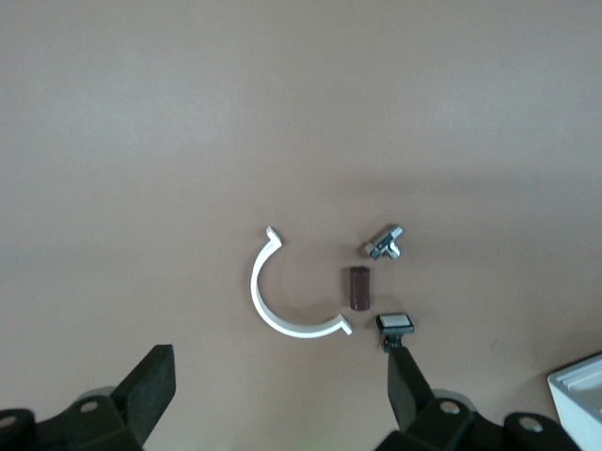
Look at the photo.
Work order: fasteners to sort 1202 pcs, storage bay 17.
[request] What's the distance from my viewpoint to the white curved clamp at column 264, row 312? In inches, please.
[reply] about 21.1 inches
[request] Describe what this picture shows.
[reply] A robot gripper's two black fingers are over a plain beige surface with a white curved piece, a dark brown cylinder, a small metallic part, a small dark part with a pale top, and the corner of a white container at the right.
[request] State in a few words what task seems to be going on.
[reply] Picking up small parts
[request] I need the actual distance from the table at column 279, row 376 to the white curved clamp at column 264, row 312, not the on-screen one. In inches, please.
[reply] about 4.9 inches
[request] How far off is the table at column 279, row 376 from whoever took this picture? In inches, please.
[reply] about 22.9 inches
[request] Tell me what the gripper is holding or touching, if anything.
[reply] The gripper doesn't appear to be holding anything, though its right finger is close to or touching a small dark part with a pale top.
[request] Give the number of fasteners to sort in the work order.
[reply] The work order lists 1202 pcs to sort.
